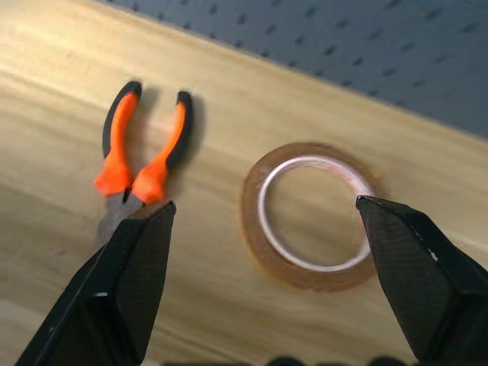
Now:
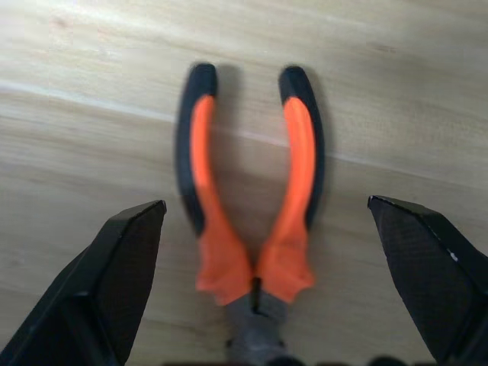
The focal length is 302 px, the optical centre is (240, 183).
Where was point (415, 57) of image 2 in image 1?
[264, 101]
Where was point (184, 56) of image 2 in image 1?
[128, 79]
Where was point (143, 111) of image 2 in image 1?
[96, 102]
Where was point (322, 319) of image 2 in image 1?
hidden
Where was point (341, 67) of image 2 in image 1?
[218, 99]
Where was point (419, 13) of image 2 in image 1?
[271, 80]
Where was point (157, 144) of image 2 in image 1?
[99, 118]
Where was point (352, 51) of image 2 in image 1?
[226, 92]
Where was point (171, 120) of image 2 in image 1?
[111, 108]
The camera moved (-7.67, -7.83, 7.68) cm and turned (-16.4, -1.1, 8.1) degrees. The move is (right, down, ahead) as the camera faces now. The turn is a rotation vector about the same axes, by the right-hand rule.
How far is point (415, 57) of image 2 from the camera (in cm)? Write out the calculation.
In image 1: (264, 101)
Lens distortion: small
With the camera's turn undone = (264, 101) rotated by (16.4, 1.1, -8.1) degrees = (253, -6)
Disparity in x = 253 - 415 = -162 px
Pixels from centre = 253 - 240 = 13 px
Depth = (focal length * move right - pixels from centre * move ahead) / disparity = (302 * (-7.67) - 13 * 7.68) / (-162) = (-2316.34 - 99.84) / (-162) = -2416.18 / (-162) = 14.9 cm
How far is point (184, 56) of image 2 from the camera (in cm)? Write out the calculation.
In image 1: (128, 79)
Lens distortion: small
With the camera's turn undone = (128, 79) rotated by (16.4, 1.1, -8.1) degrees = (96, -10)
Disparity in x = 96 - 184 = -88 px
Pixels from centre = 96 - 240 = -144 px
Depth = (focal length * move right - pixels from centre * move ahead) / disparity = (302 * (-7.67) - (-144) * 7.68) / (-88) = (-2316.34 - (-1105.92)) / (-88) = -1210.42 / (-88) = 13.8 cm
